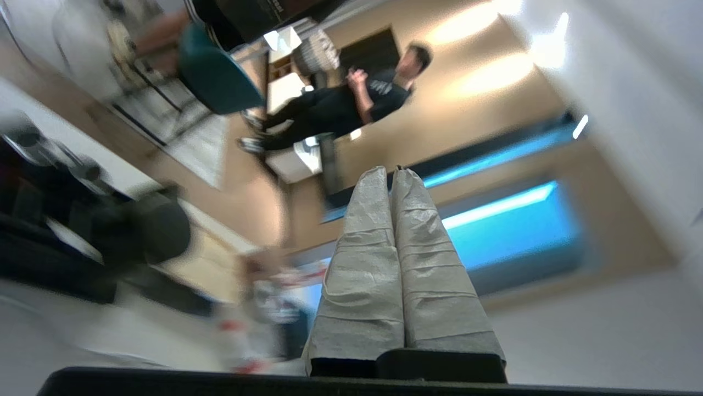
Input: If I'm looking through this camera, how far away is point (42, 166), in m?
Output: 0.591 m
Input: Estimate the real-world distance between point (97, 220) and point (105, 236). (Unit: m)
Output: 0.032 m
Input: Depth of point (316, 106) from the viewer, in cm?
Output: 282.1 cm
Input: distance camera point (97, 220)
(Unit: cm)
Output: 60.8 cm
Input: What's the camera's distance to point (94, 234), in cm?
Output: 60.9 cm
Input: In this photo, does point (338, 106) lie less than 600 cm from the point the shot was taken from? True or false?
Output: True
